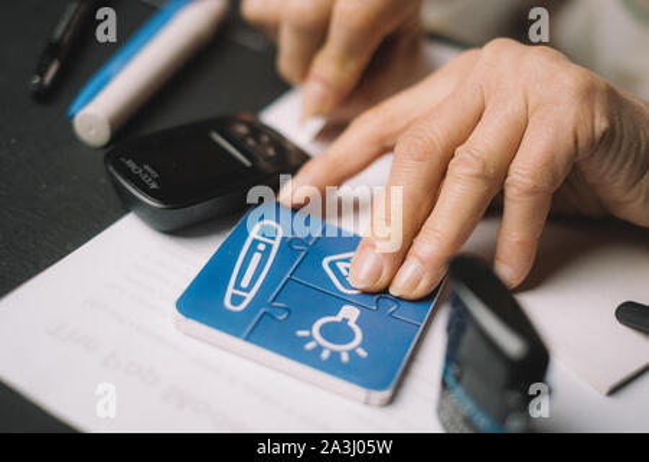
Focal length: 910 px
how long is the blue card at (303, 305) My estimate is 0.087 m.
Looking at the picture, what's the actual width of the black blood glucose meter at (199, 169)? Looks like 0.041 m.
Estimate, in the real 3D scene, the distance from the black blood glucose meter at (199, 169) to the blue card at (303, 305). I get 0.082 m.
